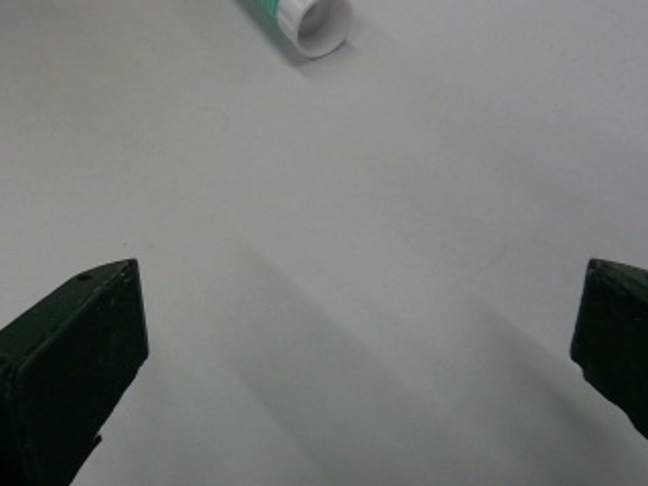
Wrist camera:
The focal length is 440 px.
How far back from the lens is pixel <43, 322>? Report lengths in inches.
2.5 in
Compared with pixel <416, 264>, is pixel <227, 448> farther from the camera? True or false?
false
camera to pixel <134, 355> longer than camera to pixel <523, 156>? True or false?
false
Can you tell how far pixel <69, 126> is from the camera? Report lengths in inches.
6.6 in
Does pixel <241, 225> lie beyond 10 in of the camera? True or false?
false
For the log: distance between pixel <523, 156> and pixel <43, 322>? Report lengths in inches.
5.5 in
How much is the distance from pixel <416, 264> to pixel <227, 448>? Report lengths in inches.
2.8 in
